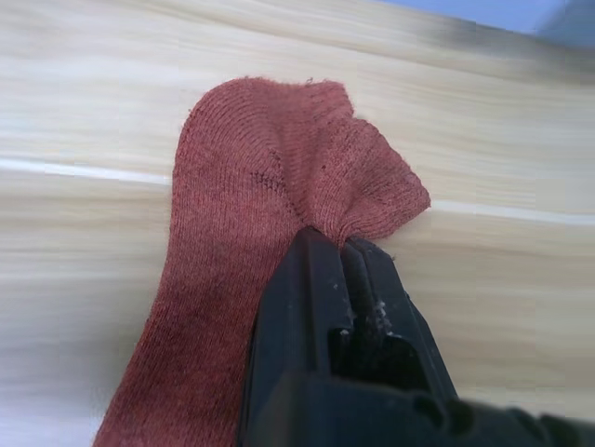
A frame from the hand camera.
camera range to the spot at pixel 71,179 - 4 inches
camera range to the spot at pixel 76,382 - 3 inches
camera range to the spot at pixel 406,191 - 4 inches
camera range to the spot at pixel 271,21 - 6 inches
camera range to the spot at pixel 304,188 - 4 inches
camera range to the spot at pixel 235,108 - 4 inches
